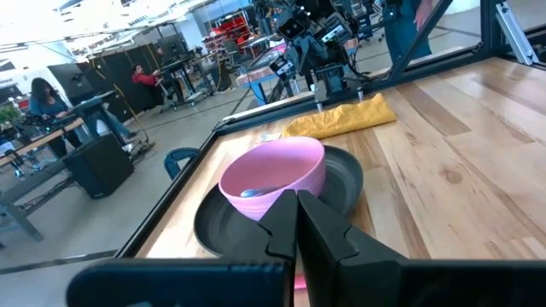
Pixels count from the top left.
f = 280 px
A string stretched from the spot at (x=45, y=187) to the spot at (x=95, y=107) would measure 3.8ft.
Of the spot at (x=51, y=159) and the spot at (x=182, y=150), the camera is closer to the spot at (x=182, y=150).
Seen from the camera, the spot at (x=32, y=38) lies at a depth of 12.2ft.
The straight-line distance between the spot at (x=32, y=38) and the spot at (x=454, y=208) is 17.0ft.
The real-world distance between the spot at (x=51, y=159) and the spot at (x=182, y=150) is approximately 11.5ft.
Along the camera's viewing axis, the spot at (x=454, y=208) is 1.0ft out.
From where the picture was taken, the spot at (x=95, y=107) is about 11.8ft away.
